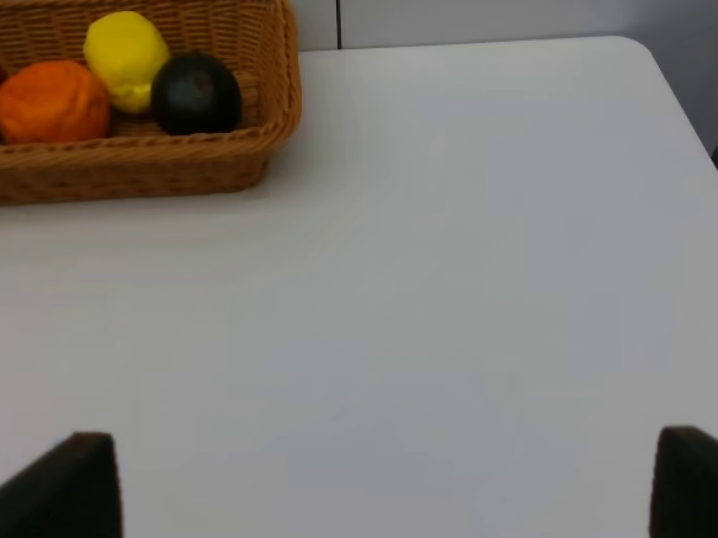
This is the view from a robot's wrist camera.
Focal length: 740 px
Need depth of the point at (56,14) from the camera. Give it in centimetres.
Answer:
around 58.3 centimetres
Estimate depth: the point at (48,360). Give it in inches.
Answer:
around 17.3 inches
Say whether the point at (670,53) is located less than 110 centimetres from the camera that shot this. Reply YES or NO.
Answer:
YES
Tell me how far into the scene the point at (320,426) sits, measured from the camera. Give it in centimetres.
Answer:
around 40.4 centimetres
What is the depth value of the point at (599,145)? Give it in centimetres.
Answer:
around 56.5 centimetres
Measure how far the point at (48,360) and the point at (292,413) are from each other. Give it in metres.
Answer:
around 0.149 metres
